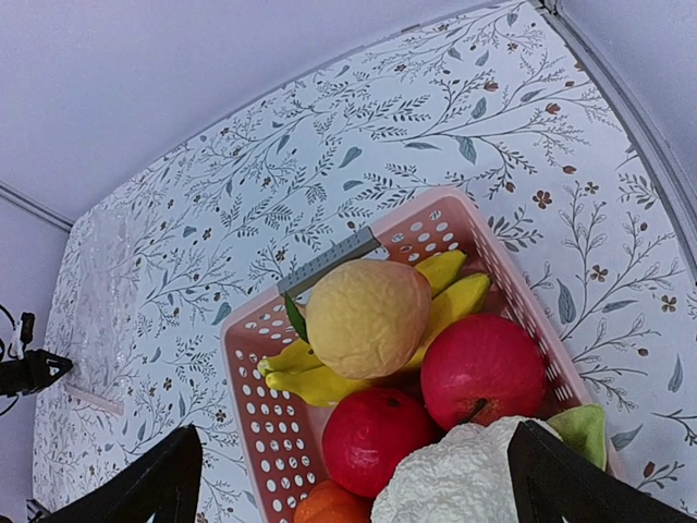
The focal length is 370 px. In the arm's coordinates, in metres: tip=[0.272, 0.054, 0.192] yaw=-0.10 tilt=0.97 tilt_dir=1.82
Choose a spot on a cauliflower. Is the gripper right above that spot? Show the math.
Cauliflower: at (455, 479)
Where the gripper would land: (443, 433)
Gap right in the image ~ 0.013 m
Gap up in the image ~ -0.021 m
Image right, in the arm's axes = (cos(yaw), sin(yaw)) = (cos(-0.10), sin(-0.10)) = (0.995, -0.100)
Image up, in the arm's axes = (-sin(yaw), cos(yaw)) = (0.100, 0.995)
Move = gap right * image right + gap up * image up = 0.013 * (0.995, -0.100) + (-0.021) * (0.100, 0.995) = (0.011, -0.022) m
Goal = tip + move = (0.272, 0.054) + (0.011, -0.022) = (0.283, 0.032) m
Distance to move = sqrt(0.011**2 + (-0.022)**2) = 0.025 m
Lined up (within 0.02 m)? 0.025 >= 0.02, so no
